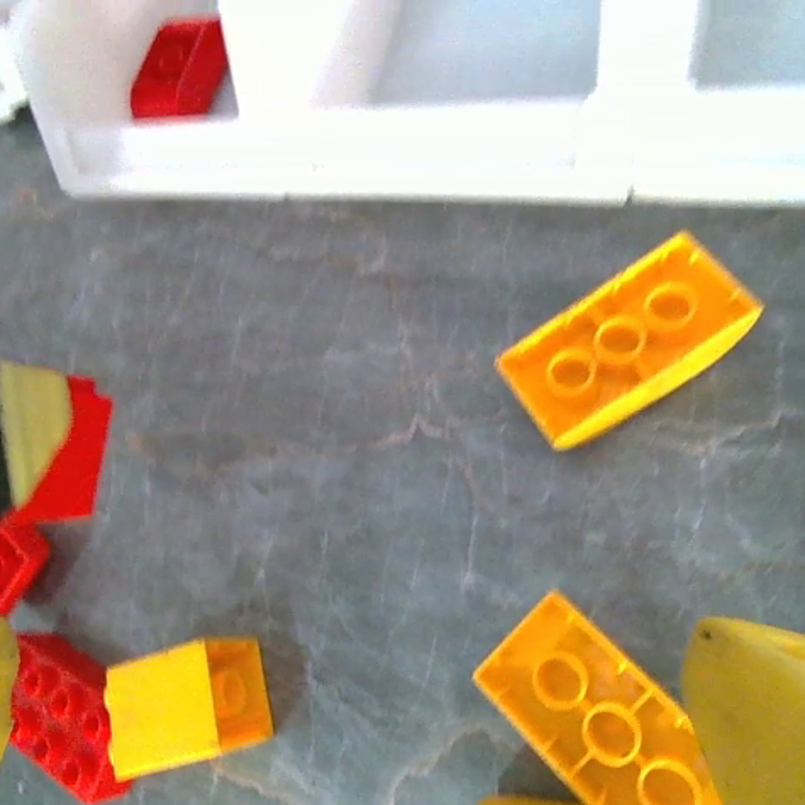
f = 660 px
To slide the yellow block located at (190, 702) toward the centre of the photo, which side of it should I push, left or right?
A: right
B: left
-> B
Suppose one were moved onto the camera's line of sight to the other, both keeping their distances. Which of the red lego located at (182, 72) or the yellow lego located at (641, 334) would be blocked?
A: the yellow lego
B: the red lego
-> B
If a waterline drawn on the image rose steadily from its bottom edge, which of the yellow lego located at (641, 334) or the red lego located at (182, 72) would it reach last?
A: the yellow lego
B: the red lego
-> B
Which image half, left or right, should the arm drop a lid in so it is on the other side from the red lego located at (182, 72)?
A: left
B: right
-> B
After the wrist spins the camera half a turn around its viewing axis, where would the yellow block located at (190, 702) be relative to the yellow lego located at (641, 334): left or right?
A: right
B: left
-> A
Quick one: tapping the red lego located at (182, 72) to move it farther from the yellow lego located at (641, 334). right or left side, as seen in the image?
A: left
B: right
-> B
